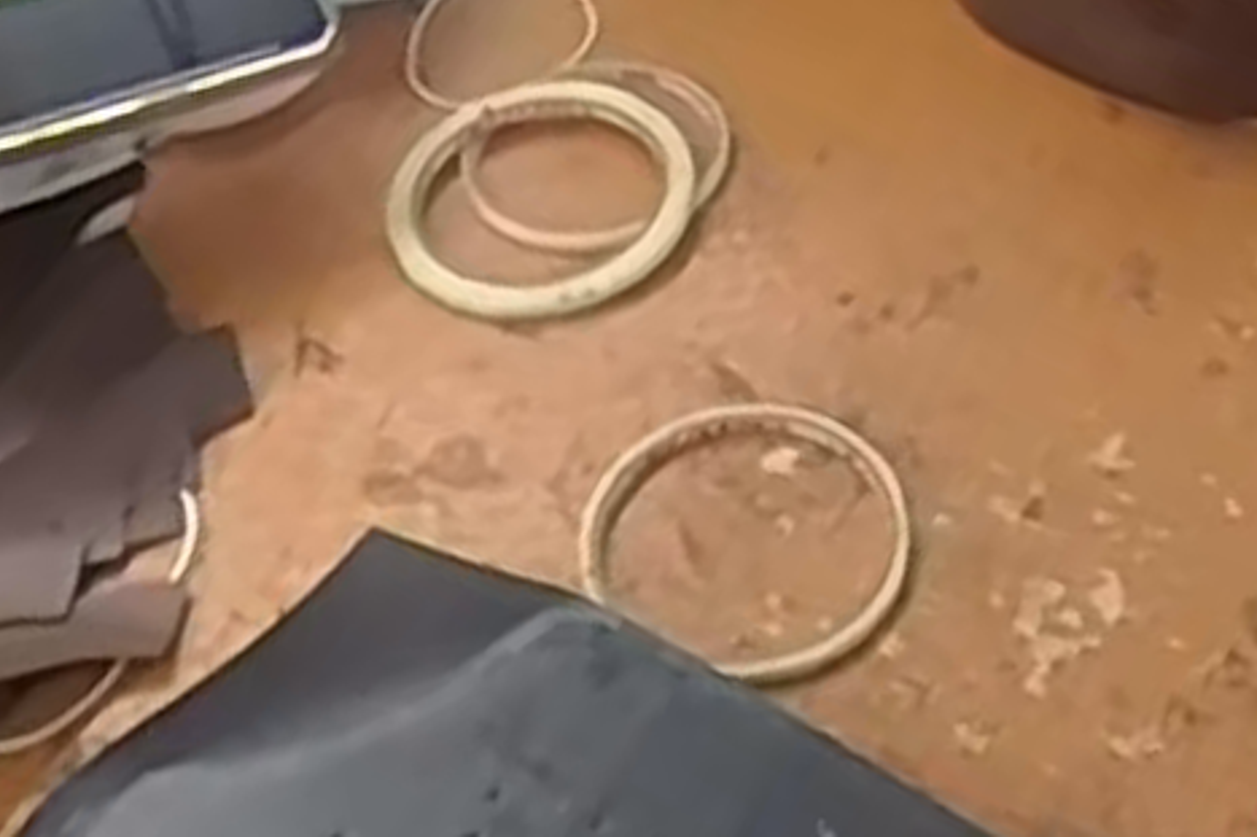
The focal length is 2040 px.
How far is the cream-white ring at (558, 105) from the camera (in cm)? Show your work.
Opposite edges: (384, 200), (697, 200)
Physical size ≈ 9.6 cm
Size in pixels = 697 - 384 = 313 px
Distance = focal length × physical size / size in pixels = 2040 × 9.6 / 313 = 62.6 cm
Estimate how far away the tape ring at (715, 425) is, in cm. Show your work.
Opposite edges: (575, 546), (916, 546)
Physical size ≈ 8.9 cm
Size in pixels = 916 - 575 = 341 px
Distance = focal length × physical size / size in pixels = 2040 × 8.9 / 341 = 53.2 cm
